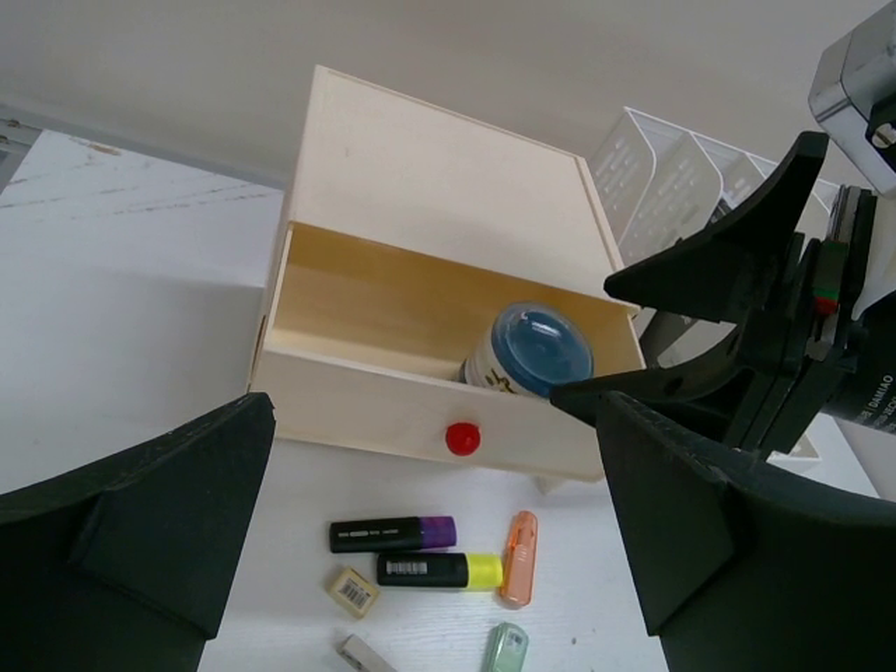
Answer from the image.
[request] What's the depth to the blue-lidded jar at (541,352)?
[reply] Around 29.8 cm.
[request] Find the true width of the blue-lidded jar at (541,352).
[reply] I'd put it at 6.3 cm.
